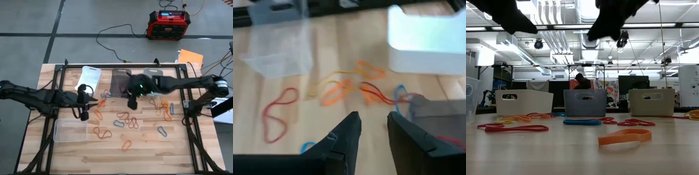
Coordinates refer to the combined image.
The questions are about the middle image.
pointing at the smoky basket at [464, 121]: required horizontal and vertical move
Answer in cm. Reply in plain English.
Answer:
The sideways and vertical offset from the gripper's axis to the smoky basket at [464, 121] is 18.9 cm right and 11.1 cm down.
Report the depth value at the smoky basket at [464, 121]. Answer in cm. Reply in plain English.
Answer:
Along the camera's viewing axis, the smoky basket at [464, 121] is 32.0 cm out.
